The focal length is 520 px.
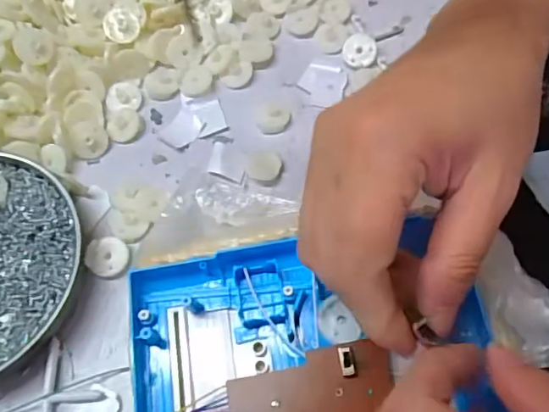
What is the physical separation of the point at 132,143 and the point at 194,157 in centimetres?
4.3

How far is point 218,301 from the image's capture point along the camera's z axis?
26.0cm

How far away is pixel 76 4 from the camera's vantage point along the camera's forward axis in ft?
1.18

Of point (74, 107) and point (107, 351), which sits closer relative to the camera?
point (107, 351)

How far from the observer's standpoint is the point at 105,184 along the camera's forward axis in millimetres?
331

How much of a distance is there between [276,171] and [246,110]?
0.05m

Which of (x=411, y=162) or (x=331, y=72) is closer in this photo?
(x=411, y=162)

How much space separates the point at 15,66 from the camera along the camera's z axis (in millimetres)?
341

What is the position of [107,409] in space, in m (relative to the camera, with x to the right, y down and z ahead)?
(-0.086, 0.105, 0.273)

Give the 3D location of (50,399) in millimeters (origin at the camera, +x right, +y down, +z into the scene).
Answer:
(-115, 100, 275)

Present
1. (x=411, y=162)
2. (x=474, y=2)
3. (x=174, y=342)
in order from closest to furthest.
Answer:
(x=411, y=162), (x=474, y=2), (x=174, y=342)

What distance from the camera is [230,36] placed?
365 mm

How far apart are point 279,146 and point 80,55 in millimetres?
147

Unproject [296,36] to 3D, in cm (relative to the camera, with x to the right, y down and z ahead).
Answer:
(1.5, -11.8, 36.5)

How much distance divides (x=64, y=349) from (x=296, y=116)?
194 millimetres

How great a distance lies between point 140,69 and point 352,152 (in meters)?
0.24

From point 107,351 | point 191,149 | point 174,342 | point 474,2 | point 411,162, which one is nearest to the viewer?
point 411,162

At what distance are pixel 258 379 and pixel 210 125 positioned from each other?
0.17 metres

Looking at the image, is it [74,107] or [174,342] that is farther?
[74,107]

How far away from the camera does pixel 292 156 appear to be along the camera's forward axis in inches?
12.93

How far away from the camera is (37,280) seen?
12.00 inches

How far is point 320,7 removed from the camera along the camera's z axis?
0.37m

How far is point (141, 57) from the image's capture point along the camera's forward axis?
1.170ft
